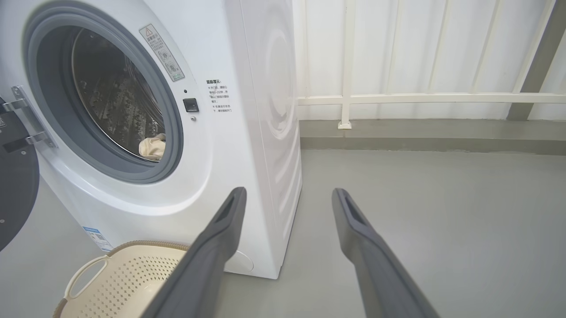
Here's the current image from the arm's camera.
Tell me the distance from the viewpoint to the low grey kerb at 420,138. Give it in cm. About 105.7 cm from the camera.
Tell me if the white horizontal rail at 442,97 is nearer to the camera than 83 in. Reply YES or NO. YES
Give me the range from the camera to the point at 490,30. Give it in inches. Around 33.2 in.
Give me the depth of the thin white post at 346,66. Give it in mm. It's 1112 mm away.
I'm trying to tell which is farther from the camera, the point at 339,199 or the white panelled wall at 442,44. The white panelled wall at 442,44 lies farther out.
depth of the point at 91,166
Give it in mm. 510 mm, roughly.
